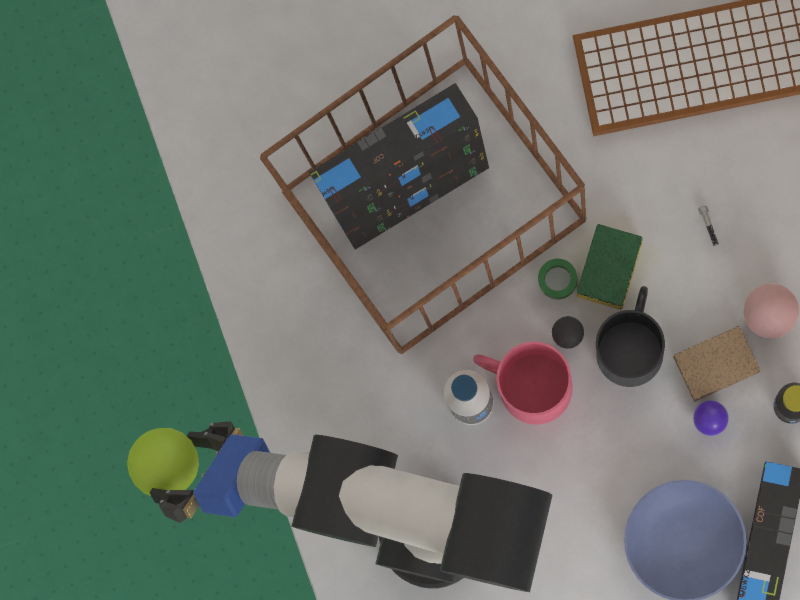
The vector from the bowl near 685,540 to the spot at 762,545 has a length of 0.3 feet.
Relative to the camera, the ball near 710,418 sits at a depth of 10.3 feet.
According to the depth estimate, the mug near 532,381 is 10.5 feet from the camera.
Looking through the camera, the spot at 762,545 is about 10.2 feet away.
